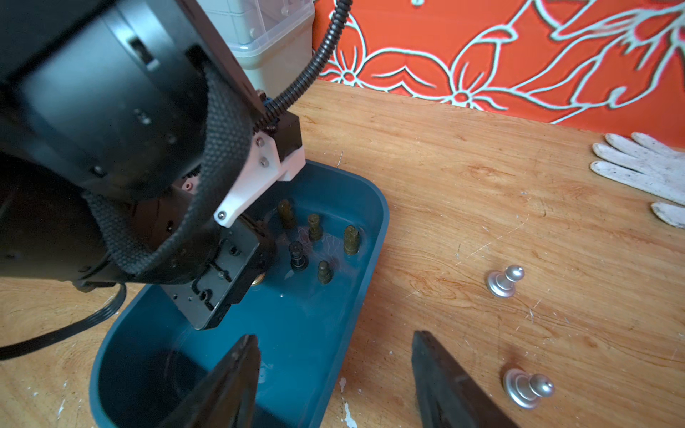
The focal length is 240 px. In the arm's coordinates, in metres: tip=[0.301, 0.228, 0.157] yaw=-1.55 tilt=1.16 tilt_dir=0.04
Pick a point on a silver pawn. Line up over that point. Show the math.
Silver pawn: pixel (500, 281)
Where the gripper would land: (342, 388)
Offset right in the picture ≈ 0.159 m
Offset up in the picture ≈ 0.081 m
Picture right, in the arm's axes = (cos(yaw), sin(yaw)) = (cos(-1.55), sin(-1.55)) = (0.021, -1.000)
Picture up, in the arm's axes = (-sin(yaw), cos(yaw)) = (1.000, 0.021)
Move = offset right × picture right + offset up × picture up = 0.159 × (0.021, -1.000) + 0.081 × (1.000, 0.021) = (0.084, -0.157) m
New position = tip + move = (0.301, 0.228) + (0.084, -0.157) = (0.385, 0.071) m
Distance to move = √(0.084² + (-0.157)²) = 0.178 m
Lined up already (within 0.02 m)? 0.178 ≥ 0.02, so no
